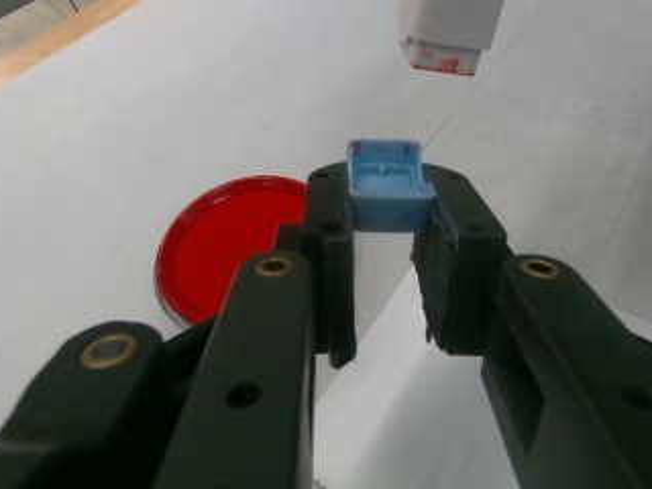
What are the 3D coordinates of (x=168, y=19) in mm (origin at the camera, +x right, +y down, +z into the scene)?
(-122, -175, 350)

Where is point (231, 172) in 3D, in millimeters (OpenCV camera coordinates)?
(-49, -38, 233)

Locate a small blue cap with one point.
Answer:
(388, 184)

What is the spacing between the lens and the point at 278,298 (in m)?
0.068

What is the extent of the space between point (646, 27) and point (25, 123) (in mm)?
389

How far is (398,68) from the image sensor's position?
0.264 m

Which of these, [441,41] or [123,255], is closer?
[441,41]

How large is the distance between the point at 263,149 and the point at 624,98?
0.625ft

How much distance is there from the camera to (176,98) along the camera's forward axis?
0.282m

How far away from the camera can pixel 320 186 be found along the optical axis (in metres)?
0.102

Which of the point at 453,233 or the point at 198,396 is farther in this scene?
the point at 453,233

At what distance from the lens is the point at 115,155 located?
25.7cm

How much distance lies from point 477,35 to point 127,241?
18.5 cm

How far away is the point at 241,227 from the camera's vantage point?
19.2 centimetres

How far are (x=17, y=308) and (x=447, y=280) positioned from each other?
20.1 cm

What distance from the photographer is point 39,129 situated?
287 millimetres

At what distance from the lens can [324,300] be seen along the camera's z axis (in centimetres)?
8.3

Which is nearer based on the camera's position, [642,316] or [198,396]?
[198,396]
